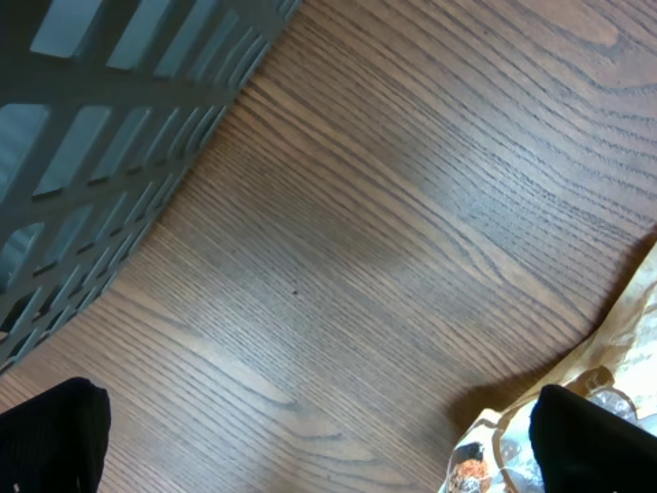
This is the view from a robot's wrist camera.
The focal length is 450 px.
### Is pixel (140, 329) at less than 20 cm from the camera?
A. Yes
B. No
B.

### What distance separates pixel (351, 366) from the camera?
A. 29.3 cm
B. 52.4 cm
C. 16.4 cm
A.

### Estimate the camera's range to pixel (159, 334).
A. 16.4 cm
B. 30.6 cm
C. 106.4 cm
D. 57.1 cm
B.

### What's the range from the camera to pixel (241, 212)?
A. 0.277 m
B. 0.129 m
A.

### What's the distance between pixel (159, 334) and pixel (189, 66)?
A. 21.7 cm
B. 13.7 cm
A.

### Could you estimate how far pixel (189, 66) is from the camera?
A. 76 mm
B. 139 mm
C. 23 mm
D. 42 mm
B.

